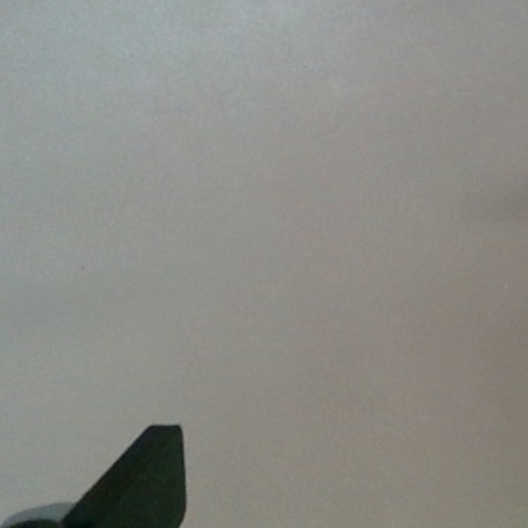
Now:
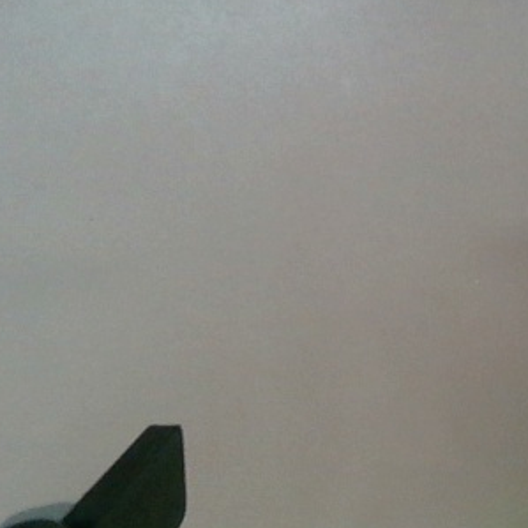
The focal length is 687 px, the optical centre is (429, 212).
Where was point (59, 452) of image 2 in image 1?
hidden
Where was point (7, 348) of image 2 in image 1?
[19, 409]
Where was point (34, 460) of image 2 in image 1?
hidden
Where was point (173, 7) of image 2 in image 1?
[135, 27]
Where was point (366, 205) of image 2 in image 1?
[374, 217]
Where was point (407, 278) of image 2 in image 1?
[428, 289]
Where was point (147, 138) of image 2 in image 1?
[128, 173]
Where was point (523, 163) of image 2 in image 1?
out of view
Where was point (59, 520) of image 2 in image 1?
on the gripper
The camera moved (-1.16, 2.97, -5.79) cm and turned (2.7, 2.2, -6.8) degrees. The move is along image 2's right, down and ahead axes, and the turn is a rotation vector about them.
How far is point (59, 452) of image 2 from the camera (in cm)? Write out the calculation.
Match in image 1: hidden, so can't triangulate
Estimated depth ~ 66.7 cm
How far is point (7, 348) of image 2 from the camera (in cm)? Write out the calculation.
Match in image 1: (19, 409)
Lens distortion: small
Without the rotation = (19, 409) rotated by (-2.7, -2.2, 6.8) degrees = (-47, 396)
Parallax in x = -47 - 7 = -54 px
Pixels from centre = -47 - 429 = -476 px
Depth = (focal length * move right - pixels from centre * move ahead) / parallax = (687 * (-1.16) - (-476) * (-5.79)) / (-54) = (-796.92 - 2756.04) / (-54) = -3552.96 / (-54) = 65.8 cm
